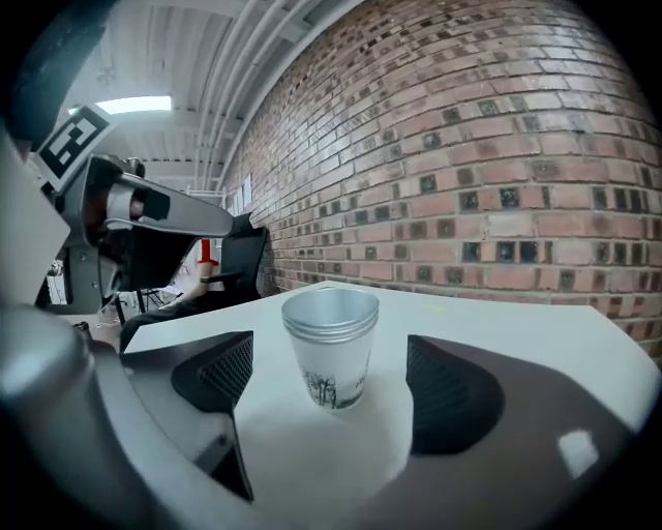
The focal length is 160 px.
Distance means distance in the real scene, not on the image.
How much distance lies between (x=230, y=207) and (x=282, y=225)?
156.6 cm

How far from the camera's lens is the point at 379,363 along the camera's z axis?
5.92 inches

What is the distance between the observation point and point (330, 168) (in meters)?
0.543

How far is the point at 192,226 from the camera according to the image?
86 mm

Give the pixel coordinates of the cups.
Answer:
[331, 347]

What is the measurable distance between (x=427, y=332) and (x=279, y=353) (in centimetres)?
20.7

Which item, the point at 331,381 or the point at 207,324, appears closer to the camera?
the point at 331,381

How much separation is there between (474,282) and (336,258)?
1.396 feet

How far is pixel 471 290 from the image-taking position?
0.916 ft

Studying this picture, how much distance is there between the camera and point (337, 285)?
20.40 inches

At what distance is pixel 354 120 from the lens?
43.4 cm

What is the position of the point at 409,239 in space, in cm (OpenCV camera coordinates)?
(20.7, -5.1, 38.0)

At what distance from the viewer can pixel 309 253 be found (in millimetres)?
689

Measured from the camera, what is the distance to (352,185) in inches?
19.18

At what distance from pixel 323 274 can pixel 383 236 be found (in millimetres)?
301

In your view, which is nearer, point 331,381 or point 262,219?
point 331,381

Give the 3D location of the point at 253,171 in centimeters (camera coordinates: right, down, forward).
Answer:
(-61.7, -71.7, 110.8)

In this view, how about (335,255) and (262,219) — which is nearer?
(335,255)
